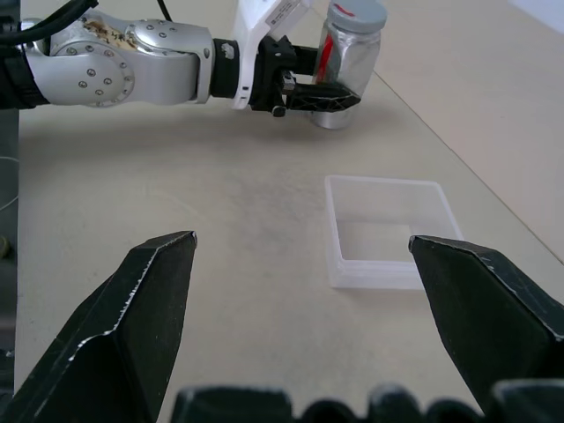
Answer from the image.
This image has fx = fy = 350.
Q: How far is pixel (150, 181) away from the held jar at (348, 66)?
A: 19.7 cm
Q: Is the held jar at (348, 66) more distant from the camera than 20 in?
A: nope
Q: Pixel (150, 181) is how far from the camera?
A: 28.2 cm
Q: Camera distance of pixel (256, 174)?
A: 30.4 cm
